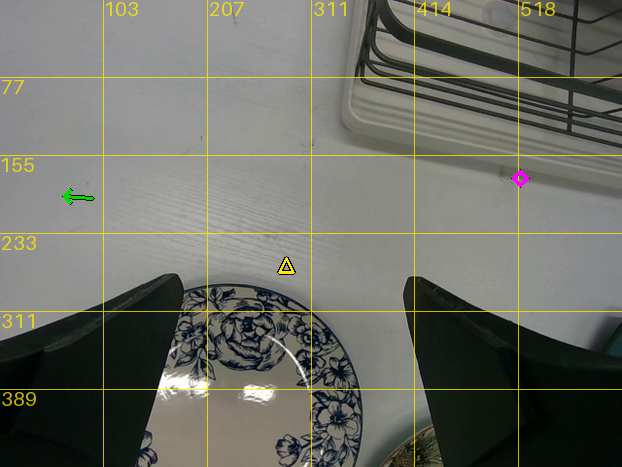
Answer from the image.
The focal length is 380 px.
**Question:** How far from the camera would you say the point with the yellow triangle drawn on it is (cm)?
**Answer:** 32.3

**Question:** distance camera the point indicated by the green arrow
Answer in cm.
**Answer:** 29.8

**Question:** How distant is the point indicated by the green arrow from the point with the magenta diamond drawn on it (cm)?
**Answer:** 40.9

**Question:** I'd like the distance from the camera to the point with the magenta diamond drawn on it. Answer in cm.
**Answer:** 36.9

